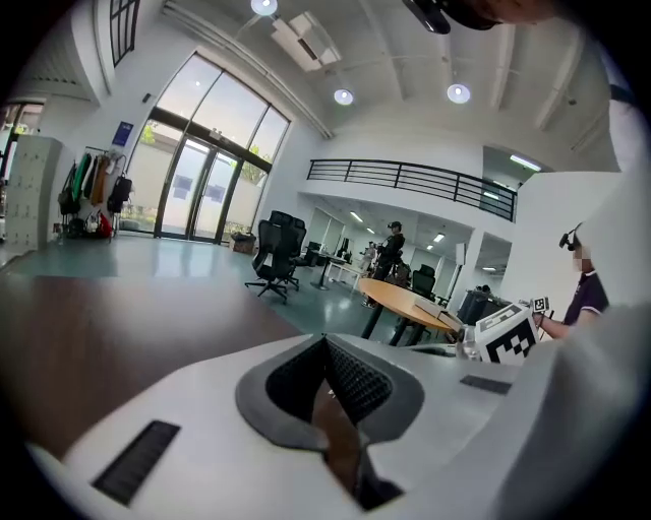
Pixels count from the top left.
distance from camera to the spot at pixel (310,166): 496.3 centimeters
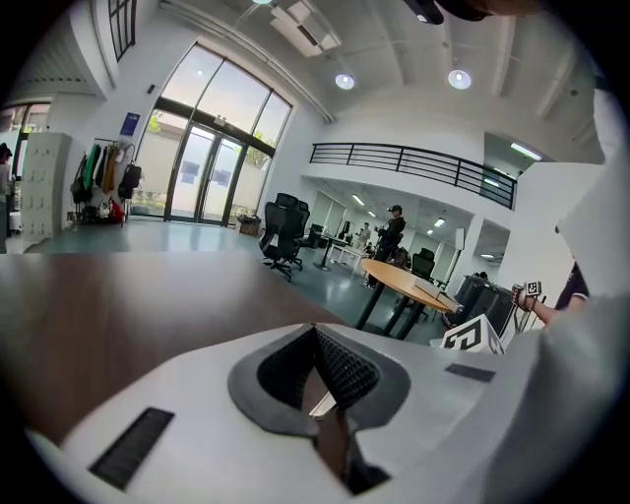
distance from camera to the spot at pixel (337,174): 417.5 centimeters
